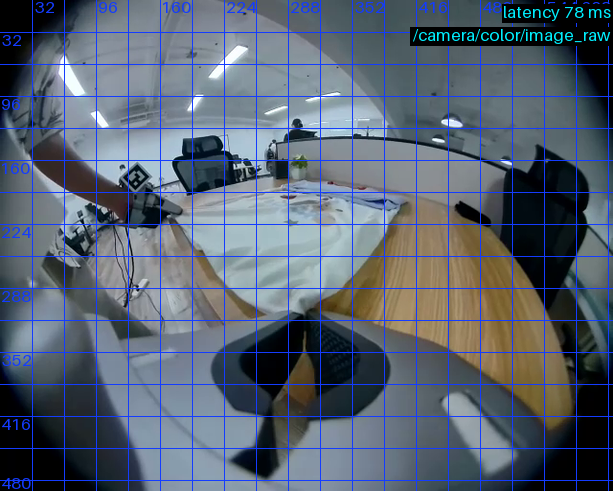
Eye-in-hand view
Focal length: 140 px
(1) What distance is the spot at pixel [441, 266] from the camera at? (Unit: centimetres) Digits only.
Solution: 16.9
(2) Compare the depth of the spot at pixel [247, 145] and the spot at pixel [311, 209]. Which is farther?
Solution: spot at pixel [247, 145]
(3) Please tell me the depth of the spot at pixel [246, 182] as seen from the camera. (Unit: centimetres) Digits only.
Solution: 78.3
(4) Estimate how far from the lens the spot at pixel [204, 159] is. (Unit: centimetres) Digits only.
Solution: 94.5
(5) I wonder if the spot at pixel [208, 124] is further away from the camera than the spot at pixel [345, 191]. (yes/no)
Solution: Yes.
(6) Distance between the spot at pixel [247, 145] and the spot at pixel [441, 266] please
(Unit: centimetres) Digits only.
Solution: 666.1
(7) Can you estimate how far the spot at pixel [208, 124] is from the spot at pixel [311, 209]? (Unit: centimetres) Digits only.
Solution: 621.1
